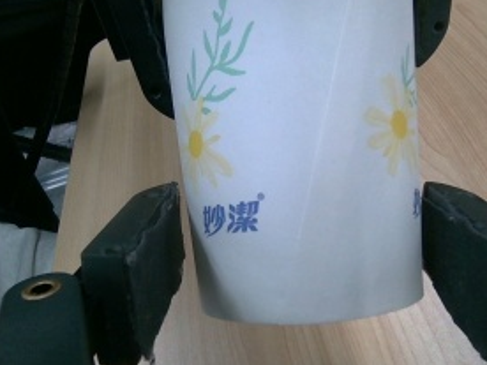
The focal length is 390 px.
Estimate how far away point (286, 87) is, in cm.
6.4
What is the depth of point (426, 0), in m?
0.099
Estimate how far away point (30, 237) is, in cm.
31.7
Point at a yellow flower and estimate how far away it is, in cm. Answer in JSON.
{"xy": [392, 140], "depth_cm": 6.9}
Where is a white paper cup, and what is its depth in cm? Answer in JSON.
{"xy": [292, 60], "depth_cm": 6.4}
